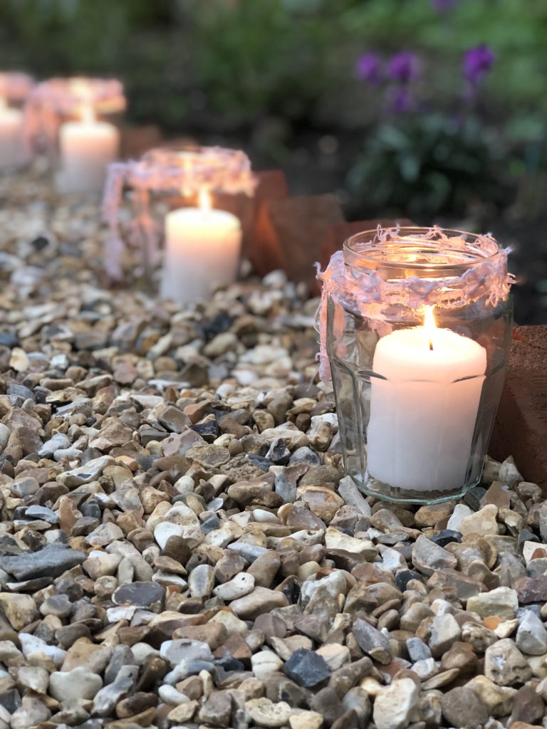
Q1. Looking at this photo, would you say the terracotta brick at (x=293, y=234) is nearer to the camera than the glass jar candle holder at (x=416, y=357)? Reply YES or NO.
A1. NO

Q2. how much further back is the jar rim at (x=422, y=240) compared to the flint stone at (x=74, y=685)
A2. 5.8 inches farther.

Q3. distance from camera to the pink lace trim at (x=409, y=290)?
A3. It's about 29.9 inches away.

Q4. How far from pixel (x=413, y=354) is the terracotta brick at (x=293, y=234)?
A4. Estimated: 15.6 inches.

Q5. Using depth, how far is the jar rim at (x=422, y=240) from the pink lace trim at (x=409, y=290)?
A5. 2.3 inches or so.

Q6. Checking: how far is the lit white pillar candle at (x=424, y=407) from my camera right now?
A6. 30.0 inches or so.

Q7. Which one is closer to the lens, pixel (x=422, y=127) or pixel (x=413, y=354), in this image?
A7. That would be pixel (x=413, y=354).

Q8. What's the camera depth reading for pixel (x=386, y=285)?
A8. Pixel (x=386, y=285) sits about 30.0 inches away.

